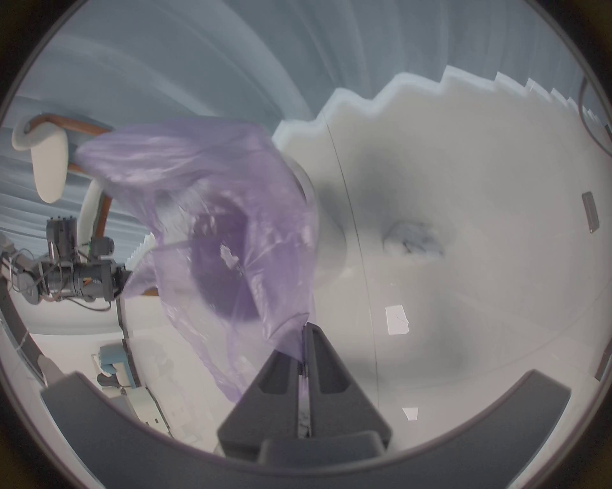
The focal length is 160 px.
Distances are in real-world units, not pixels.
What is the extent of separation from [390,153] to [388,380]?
1.629ft

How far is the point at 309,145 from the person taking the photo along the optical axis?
0.430 metres

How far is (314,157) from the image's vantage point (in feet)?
1.376

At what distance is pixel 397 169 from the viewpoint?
0.311m

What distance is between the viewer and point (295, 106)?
1.240 feet

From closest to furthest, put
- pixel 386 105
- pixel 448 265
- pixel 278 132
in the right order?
1. pixel 448 265
2. pixel 386 105
3. pixel 278 132

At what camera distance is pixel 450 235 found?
0.813 feet

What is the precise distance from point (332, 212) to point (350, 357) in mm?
328

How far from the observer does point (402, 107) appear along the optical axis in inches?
12.09

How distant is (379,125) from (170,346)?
1.330m

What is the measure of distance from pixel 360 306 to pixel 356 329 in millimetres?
49

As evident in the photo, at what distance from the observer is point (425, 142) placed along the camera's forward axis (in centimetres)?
28.1

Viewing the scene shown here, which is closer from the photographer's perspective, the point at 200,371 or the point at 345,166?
the point at 345,166

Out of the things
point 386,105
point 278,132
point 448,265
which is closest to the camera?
point 448,265

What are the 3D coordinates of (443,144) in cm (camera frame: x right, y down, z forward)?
(30.4, -22.1, 25.9)

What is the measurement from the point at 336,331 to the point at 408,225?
26.4cm

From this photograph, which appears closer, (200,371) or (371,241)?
(371,241)

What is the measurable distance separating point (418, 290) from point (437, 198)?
0.603ft

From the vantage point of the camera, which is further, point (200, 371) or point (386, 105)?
point (200, 371)

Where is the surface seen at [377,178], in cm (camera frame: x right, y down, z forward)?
(16.2, -15.0, 33.5)

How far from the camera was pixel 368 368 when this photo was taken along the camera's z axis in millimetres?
288

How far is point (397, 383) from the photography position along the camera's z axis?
253 mm

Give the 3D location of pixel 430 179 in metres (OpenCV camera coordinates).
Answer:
(0.256, -0.135, 0.274)
